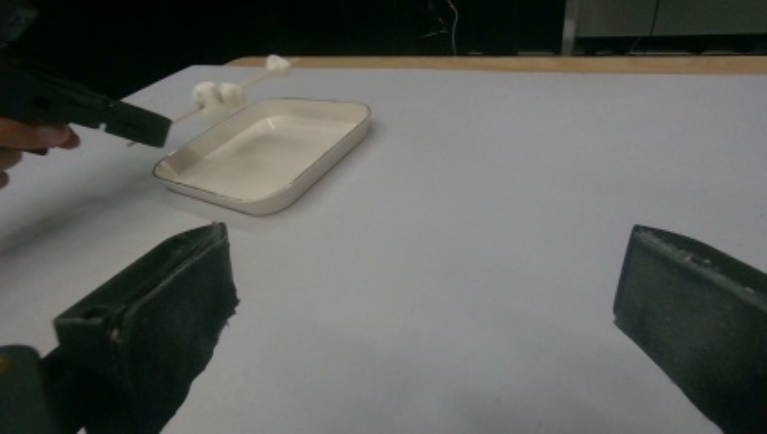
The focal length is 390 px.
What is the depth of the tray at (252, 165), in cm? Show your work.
True size: about 15.6 cm
Edges: (199, 198), (353, 103)
Size in the image = sqrt((353 - 199)^2 + (198 - 103)^2) = 181 px
Distance from the camera = focal length * true size / size in the image = 390 * 15.6 / 181 = 33.6 cm
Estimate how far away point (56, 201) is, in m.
0.354
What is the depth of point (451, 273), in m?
0.204
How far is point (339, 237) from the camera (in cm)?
24.2
